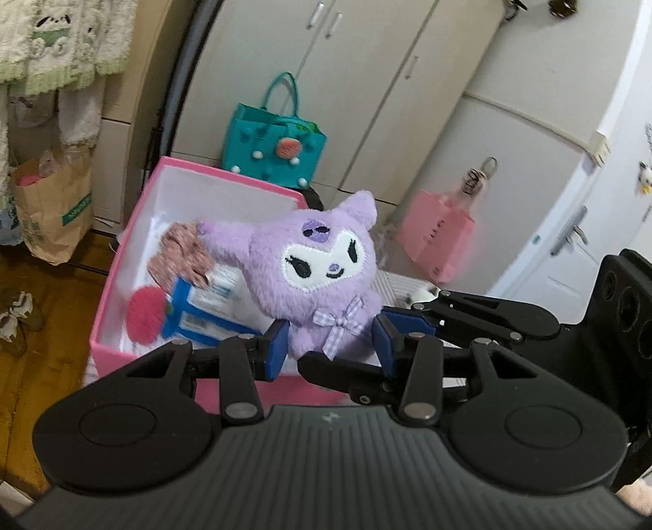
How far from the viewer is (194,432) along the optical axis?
48 millimetres

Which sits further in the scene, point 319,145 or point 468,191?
point 468,191

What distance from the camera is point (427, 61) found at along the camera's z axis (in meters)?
0.977

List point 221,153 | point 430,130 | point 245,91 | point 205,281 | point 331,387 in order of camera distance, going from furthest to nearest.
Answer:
point 430,130 > point 221,153 > point 245,91 > point 205,281 > point 331,387

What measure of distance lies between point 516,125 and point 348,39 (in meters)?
0.681

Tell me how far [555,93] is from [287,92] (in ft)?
3.136

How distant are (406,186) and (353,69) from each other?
2.016ft

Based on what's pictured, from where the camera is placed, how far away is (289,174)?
3.086ft

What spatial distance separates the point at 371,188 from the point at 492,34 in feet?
3.076

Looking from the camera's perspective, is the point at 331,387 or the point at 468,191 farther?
the point at 468,191

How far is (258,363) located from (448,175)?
125.9 cm

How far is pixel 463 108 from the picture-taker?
3.802ft

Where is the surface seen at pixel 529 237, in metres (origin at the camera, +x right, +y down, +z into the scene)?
(0.641, -0.047, 0.819)

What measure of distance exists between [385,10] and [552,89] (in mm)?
658

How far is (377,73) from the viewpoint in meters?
0.964

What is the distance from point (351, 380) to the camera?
5.14 inches

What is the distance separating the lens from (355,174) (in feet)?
4.034

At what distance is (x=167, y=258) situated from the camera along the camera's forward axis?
0.315 m

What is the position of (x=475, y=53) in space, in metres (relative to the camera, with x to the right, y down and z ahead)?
(0.630, -0.852, 0.993)

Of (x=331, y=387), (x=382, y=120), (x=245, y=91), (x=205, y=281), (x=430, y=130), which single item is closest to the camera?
(x=331, y=387)

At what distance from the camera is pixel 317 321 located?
0.148m

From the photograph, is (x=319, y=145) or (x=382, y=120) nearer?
(x=319, y=145)

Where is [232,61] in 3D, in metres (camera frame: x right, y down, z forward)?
(-0.301, -0.593, 0.783)
